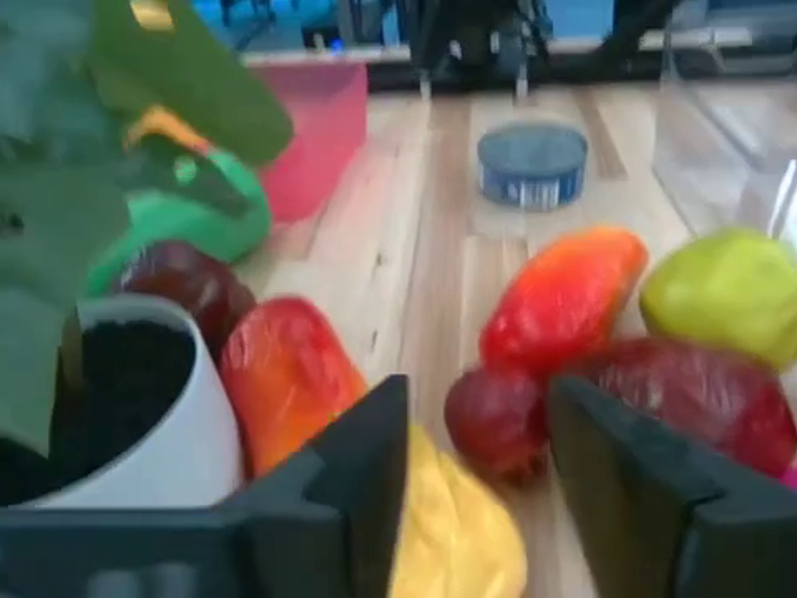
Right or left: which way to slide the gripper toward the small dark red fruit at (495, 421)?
From what I can see, right.

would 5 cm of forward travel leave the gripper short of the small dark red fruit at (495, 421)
yes

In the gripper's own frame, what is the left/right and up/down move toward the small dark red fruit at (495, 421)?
You'd move 1.3 cm right and 6.4 cm down.

